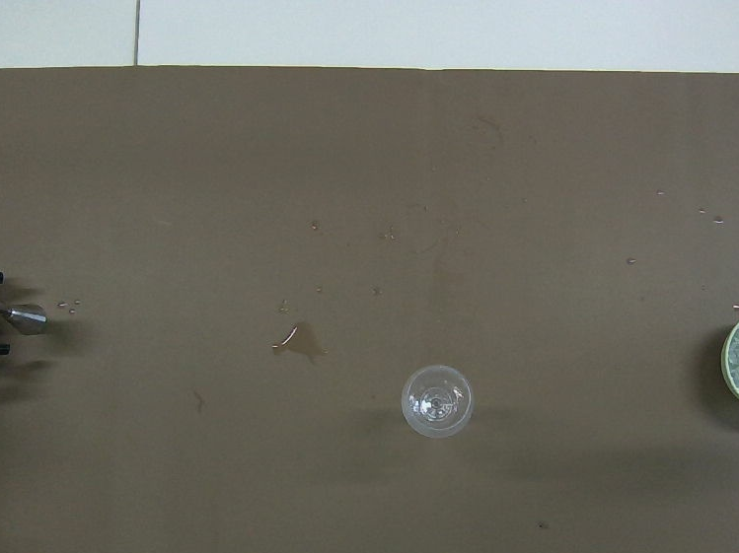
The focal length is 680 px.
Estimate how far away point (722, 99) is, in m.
0.891
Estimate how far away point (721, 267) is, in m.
0.873
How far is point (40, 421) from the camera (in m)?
0.845
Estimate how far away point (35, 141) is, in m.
0.887
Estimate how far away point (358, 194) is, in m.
0.882
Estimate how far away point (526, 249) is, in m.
0.875
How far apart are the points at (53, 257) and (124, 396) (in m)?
0.209
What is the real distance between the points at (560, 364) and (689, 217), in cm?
25.7
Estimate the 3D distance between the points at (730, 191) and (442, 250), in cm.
38.3
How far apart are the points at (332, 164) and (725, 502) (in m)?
0.659
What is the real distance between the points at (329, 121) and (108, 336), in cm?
39.6
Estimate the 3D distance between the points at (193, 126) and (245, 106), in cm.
7.2
